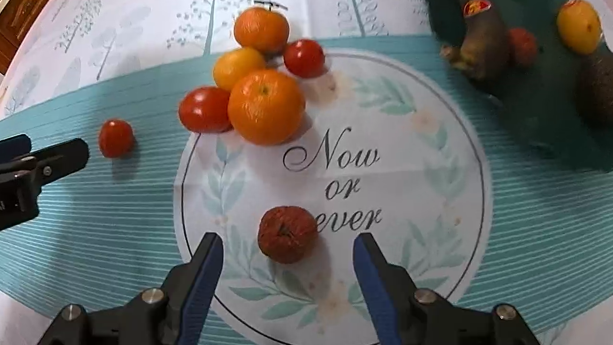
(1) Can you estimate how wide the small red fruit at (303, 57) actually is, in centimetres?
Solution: 2.7 centimetres
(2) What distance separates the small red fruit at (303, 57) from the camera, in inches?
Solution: 7.1 inches
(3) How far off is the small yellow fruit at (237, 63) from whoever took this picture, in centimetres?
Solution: 17.7 centimetres
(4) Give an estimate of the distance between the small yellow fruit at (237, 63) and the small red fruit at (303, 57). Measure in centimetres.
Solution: 4.3 centimetres
